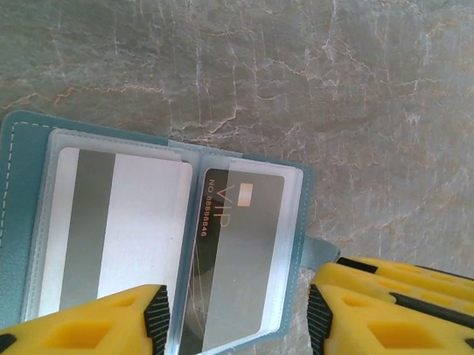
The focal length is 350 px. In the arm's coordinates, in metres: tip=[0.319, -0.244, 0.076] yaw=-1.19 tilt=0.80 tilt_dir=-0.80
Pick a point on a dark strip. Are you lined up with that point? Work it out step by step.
Dark strip: pixel (94, 170)
Going straight down, the gripper lands at: (140, 247)
Error right in the image ≈ -0.014 m
Error up in the image ≈ 0.032 m
Image right, in the arm's axes = (cos(yaw), sin(yaw)) = (cos(-1.19), sin(-1.19)) = (0.372, -0.928)
Image up, in the arm's axes = (-sin(yaw), cos(yaw)) = (0.928, 0.372)
Move = error right * image right + error up * image up = -0.014 * (0.372, -0.928) + 0.032 * (0.928, 0.372) = (0.024, 0.025) m
Target = tip + move = (0.319, -0.244) + (0.024, 0.025) = (0.343, -0.219) m
Length of the move = sqrt(0.024^2 + 0.025^2) = 0.035 m
Lined up (within 0.02 m)? 0.035 >= 0.02, so no
